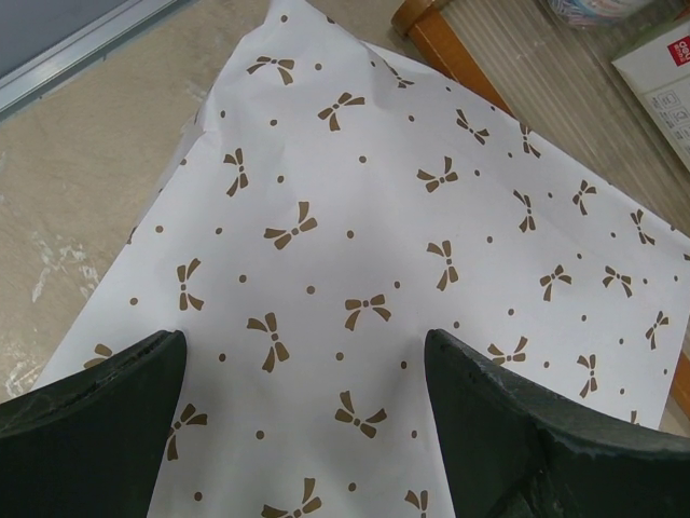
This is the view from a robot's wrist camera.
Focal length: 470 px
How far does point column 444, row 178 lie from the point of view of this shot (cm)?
about 16.5 centimeters
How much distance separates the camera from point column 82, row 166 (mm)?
about 236 millimeters
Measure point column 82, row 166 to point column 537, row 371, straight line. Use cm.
about 23.4 centimeters
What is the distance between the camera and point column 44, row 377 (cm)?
about 12.8 centimeters
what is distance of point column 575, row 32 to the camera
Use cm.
about 30.2 centimeters
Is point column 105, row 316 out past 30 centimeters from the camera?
no
